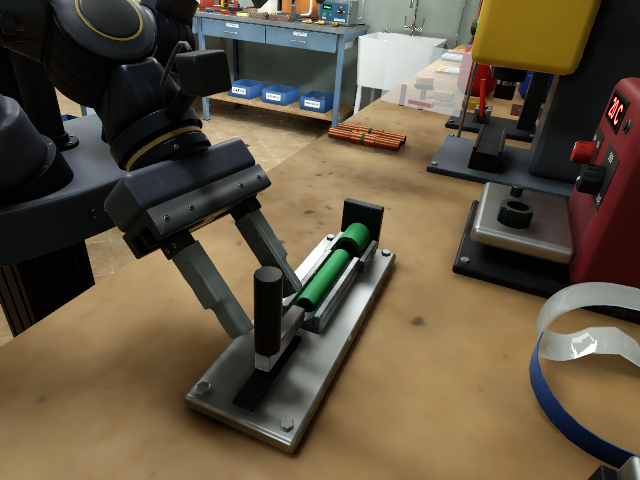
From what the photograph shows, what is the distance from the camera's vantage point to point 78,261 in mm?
1020

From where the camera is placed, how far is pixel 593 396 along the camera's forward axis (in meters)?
0.399

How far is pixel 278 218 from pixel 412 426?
14.52 inches

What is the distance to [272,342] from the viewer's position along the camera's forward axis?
34.4 cm

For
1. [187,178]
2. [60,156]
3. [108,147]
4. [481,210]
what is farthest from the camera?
[108,147]

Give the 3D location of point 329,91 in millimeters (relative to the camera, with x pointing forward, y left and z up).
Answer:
(4073, -89, 1385)

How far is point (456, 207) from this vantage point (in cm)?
72.3

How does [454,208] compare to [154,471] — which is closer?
[154,471]

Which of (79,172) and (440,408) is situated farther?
(79,172)

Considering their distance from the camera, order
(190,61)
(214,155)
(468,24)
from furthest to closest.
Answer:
(468,24)
(214,155)
(190,61)

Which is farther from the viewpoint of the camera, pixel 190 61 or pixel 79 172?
pixel 79 172

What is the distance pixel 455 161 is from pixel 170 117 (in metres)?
0.689

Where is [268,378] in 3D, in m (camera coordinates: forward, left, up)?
(0.364, 0.043, -0.116)

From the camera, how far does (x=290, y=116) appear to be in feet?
14.238

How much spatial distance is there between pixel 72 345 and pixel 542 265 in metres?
0.542

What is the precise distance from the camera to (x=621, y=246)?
0.470 metres

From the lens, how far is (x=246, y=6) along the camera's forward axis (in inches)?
158.37

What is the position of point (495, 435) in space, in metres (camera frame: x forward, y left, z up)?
(0.356, -0.143, -0.159)

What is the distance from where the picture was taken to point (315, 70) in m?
4.036

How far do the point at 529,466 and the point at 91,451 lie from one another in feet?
1.080

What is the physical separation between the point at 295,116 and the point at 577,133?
3.768 meters

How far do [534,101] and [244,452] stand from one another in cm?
106.6

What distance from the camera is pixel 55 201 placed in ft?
2.030
